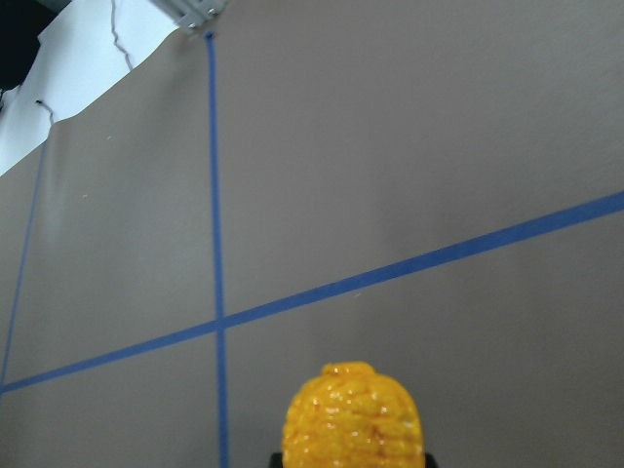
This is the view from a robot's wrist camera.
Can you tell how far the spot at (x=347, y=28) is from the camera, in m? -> I'd say 0.405 m.
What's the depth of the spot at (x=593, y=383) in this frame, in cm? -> The spot at (x=593, y=383) sits about 22.3 cm away.
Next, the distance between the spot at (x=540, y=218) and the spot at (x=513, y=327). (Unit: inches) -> It's about 2.5 in.
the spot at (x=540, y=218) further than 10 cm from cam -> Yes
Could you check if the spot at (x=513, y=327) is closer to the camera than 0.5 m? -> Yes
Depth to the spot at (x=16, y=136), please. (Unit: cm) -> I'd say 90.4 cm.
